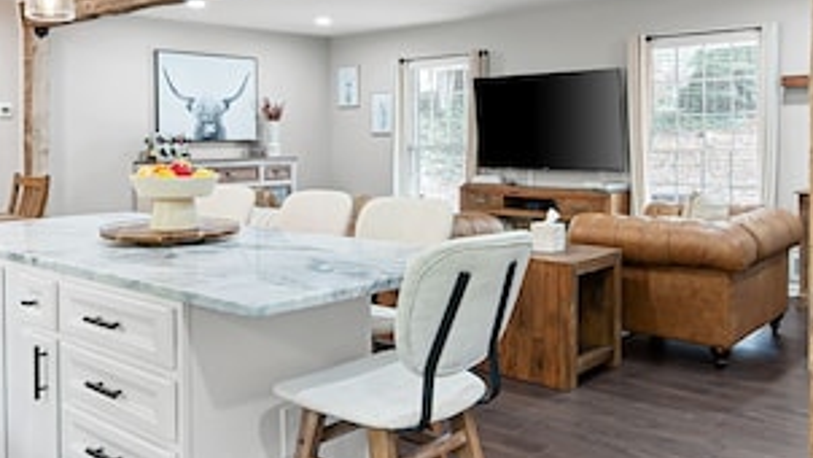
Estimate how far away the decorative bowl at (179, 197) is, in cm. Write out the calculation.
Edge pixels: (131, 182), (216, 182)
Physical size ~ 28.9 cm
Size in the image = 216 - 131 = 85 px
Focal length ~ 820 px
Depth = focal length * physical size / size in the image = 820 * 28.9 / 85 = 278.8 cm
